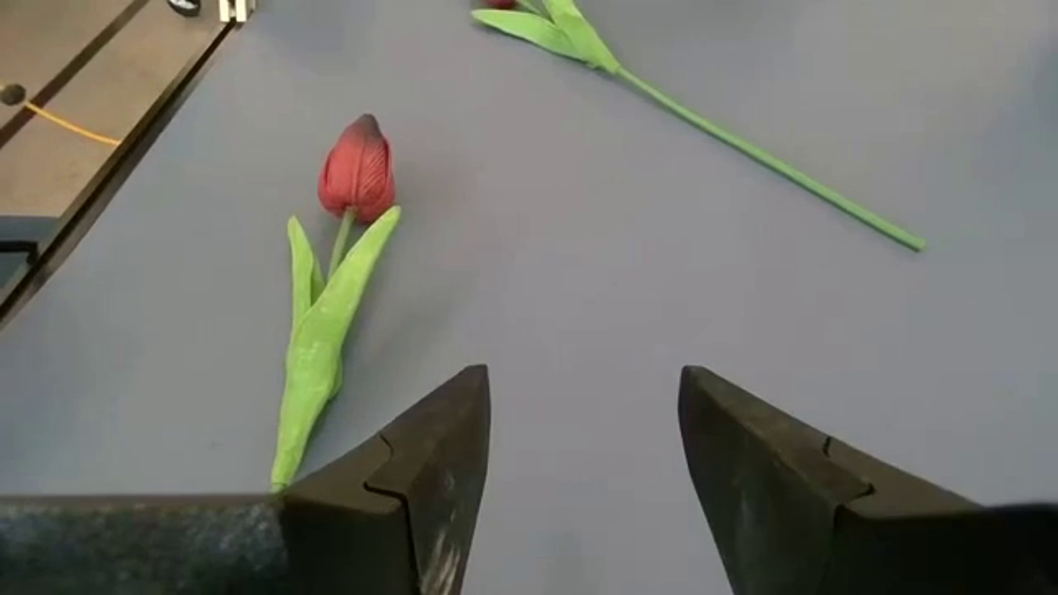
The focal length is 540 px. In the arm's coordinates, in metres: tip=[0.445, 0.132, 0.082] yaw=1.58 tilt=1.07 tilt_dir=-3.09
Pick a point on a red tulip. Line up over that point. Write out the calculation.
Red tulip: at (354, 189)
Where the gripper would land: (586, 521)
Gap right in the image ≈ -0.094 m
Gap up in the image ≈ 0.131 m
Image right, in the arm's axes = (cos(yaw), sin(yaw)) = (cos(1.58), sin(1.58)) = (-0.009, 1.000)
Image up, in the arm's axes = (-sin(yaw), cos(yaw)) = (-1.000, -0.009)
Move = gap right × image right + gap up × image up = -0.094 × (-0.009, 1.000) + 0.131 × (-1.000, -0.009) = (-0.130, -0.095) m
New position = tip + move = (0.445, 0.132) + (-0.130, -0.095) = (0.315, 0.037) m
Length of the move = √((-0.130)² + (-0.095)²) = 0.161 m
Lined up before moving (within 0.02 m)? 0.161 ≥ 0.02, so no
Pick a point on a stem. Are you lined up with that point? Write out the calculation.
Stem: at (729, 138)
Where the gripper would land: (586, 521)
Gap right in the image ≈ 0.087 m
Gap up in the image ≈ 0.194 m
Image right, in the arm's axes = (cos(yaw), sin(yaw)) = (cos(1.58), sin(1.58)) = (-0.009, 1.000)
Image up, in the arm's axes = (-sin(yaw), cos(yaw)) = (-1.000, -0.009)
Move = gap right × image right + gap up × image up = 0.087 × (-0.009, 1.000) + 0.194 × (-1.000, -0.009) = (-0.195, 0.085) m
New position = tip + move = (0.445, 0.132) + (-0.195, 0.085) = (0.250, 0.217) m
Length of the move = √((-0.195)² + 0.085²) = 0.213 m
Lined up (within 0.02 m)? 0.213 ≥ 0.02, so no
